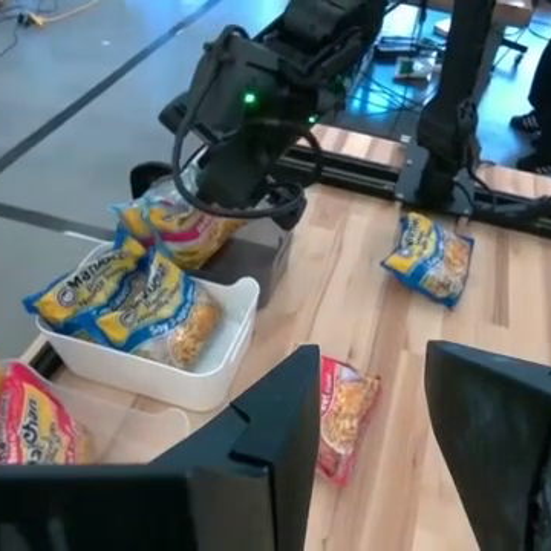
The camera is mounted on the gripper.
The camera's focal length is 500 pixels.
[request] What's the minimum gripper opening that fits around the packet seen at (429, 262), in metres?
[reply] About 0.10 metres across.
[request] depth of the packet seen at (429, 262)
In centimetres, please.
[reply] Its depth is about 66 centimetres.
